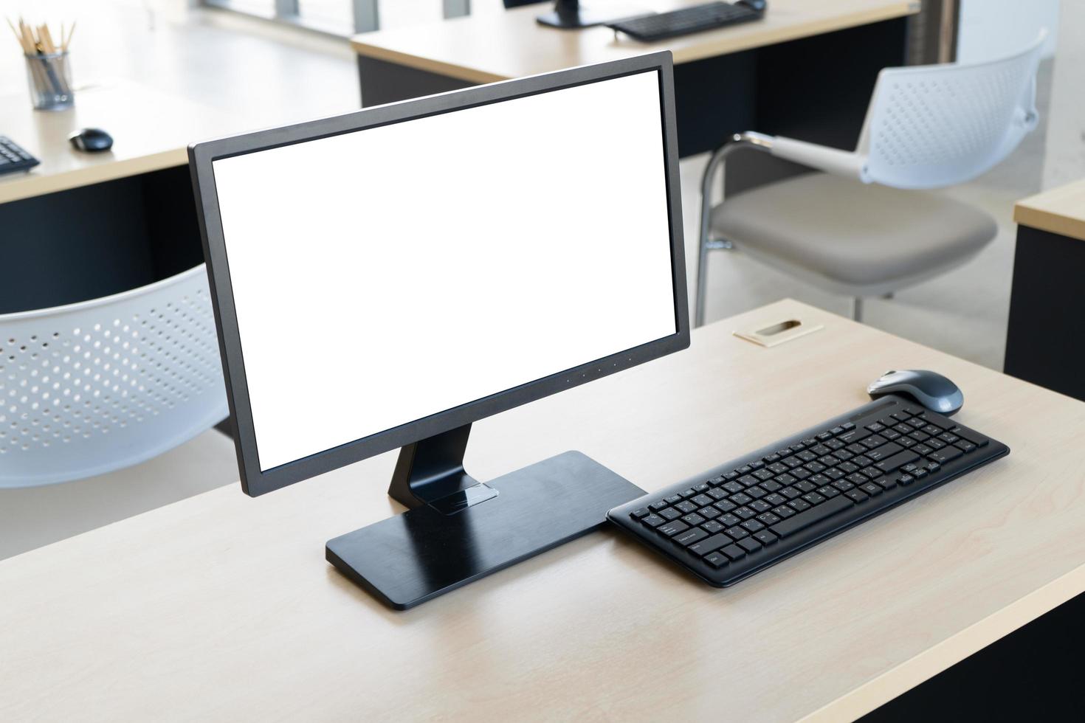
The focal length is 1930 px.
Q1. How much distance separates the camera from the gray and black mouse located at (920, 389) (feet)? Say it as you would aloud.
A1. Seven feet.

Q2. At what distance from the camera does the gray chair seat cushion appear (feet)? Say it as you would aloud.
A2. Eleven feet.

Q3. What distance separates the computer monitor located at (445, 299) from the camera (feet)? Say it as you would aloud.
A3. Six feet.

